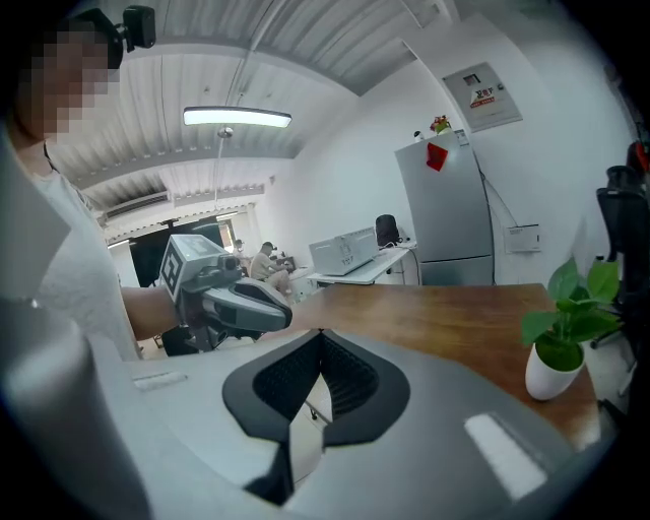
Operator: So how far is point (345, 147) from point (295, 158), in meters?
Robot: 1.349 m
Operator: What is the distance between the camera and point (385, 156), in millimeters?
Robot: 1533 mm
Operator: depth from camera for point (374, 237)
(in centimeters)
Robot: 114.1 cm
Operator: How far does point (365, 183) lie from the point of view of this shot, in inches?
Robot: 73.2 in
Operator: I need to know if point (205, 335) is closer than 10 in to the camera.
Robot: yes
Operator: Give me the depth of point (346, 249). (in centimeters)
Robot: 95.9 cm
